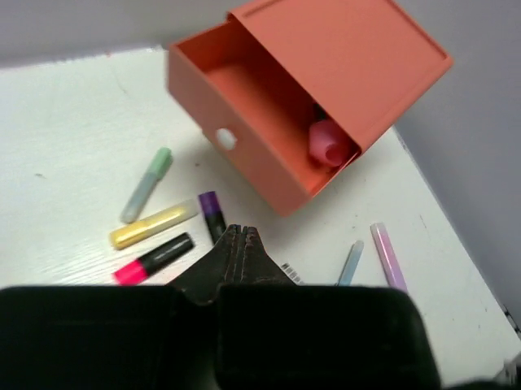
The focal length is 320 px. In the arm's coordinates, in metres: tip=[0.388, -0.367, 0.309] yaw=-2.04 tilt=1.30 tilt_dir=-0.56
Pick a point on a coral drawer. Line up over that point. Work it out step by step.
Coral drawer: pixel (250, 77)
Spot straight below the gripper: (180, 296)
Error right in the picture ≈ 0.039 m
Error up in the picture ≈ 0.224 m
Picture right, in the arm's axes = (cos(yaw), sin(yaw)) = (cos(-2.04), sin(-2.04)) = (-0.452, -0.892)
Picture up, in the arm's axes = (-sin(yaw), cos(yaw)) = (0.892, -0.452)
Move = error right * picture right + error up * picture up = 0.039 * (-0.452, -0.892) + 0.224 * (0.892, -0.452) = (0.182, -0.136) m
Goal = tip + move = (0.388, -0.367) + (0.182, -0.136) = (0.570, -0.503) m
Distance to move = sqrt(0.182^2 + (-0.136)^2) = 0.227 m
Lined up before moving (within 0.02 m)? 0.227 >= 0.02, so no
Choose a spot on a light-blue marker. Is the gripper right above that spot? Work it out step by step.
Light-blue marker: pixel (352, 262)
Spot straight below the gripper: (180, 296)
Error right in the picture ≈ 0.243 m
Error up in the picture ≈ 0.057 m
Picture right, in the arm's axes = (cos(yaw), sin(yaw)) = (cos(-2.04), sin(-2.04)) = (-0.452, -0.892)
Picture up, in the arm's axes = (-sin(yaw), cos(yaw)) = (0.892, -0.452)
Move = error right * picture right + error up * picture up = 0.243 * (-0.452, -0.892) + 0.057 * (0.892, -0.452) = (-0.059, -0.243) m
Goal = tip + move = (0.388, -0.367) + (-0.059, -0.243) = (0.329, -0.610) m
Distance to move = sqrt((-0.059)^2 + (-0.243)^2) = 0.250 m
Lined up (within 0.02 m)? 0.250 >= 0.02, so no
